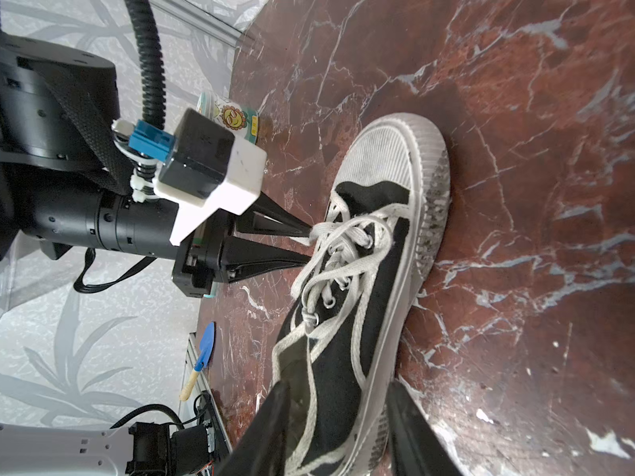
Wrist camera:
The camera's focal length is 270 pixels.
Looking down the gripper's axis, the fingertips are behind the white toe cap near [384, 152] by 0.115 m.
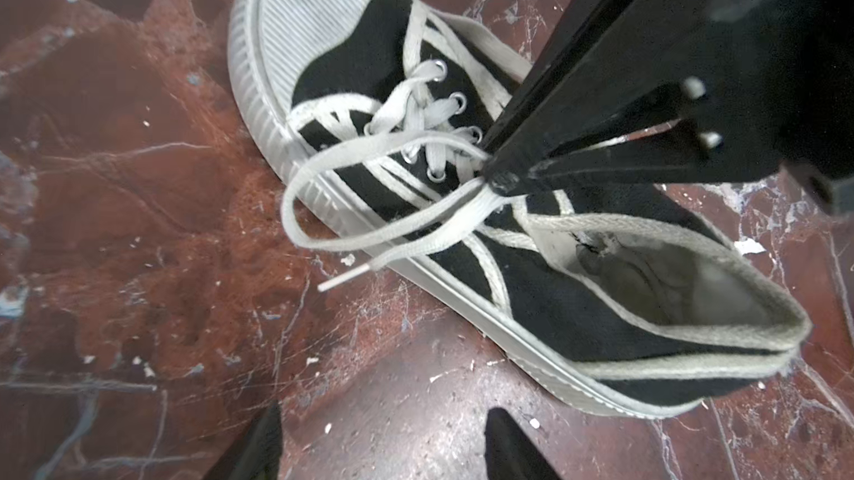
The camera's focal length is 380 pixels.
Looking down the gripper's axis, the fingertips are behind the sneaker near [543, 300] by 0.043 m.
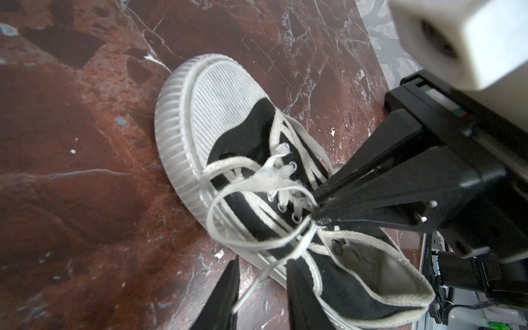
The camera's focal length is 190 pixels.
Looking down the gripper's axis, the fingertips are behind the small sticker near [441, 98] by 0.049 m.
